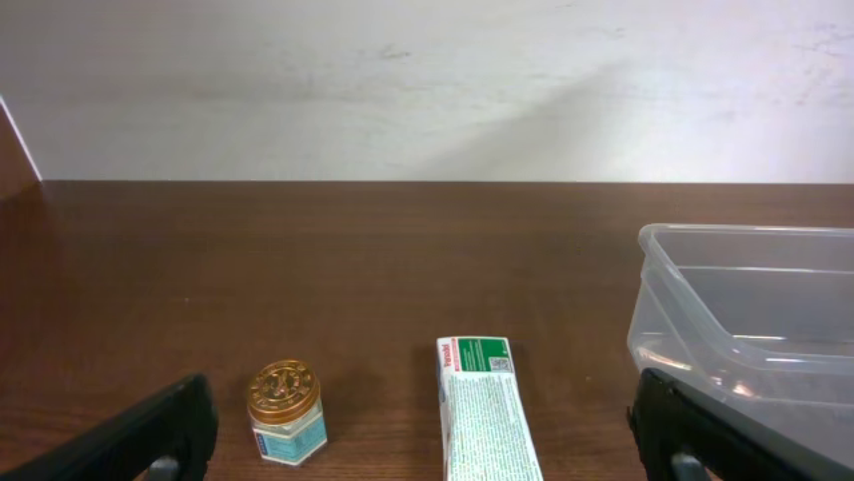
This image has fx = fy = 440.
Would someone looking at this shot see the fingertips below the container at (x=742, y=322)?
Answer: yes
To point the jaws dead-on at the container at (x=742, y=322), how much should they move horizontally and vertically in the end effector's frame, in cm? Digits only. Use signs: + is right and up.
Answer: [25, -14]
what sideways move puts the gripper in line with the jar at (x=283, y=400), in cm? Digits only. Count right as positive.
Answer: -8
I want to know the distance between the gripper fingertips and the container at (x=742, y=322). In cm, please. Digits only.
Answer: 36
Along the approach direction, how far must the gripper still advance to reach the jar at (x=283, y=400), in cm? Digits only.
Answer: 11
